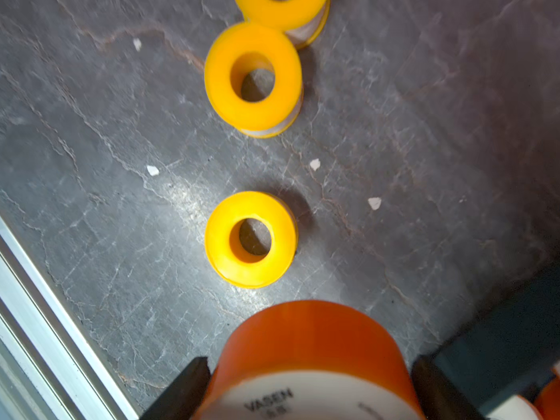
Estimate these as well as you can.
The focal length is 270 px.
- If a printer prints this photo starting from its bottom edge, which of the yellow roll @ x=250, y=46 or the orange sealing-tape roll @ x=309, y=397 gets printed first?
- The orange sealing-tape roll.
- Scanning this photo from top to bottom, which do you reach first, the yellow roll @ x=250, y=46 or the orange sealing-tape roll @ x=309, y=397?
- The yellow roll.
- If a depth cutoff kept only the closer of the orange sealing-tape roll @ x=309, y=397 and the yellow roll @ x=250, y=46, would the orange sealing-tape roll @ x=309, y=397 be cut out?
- No.
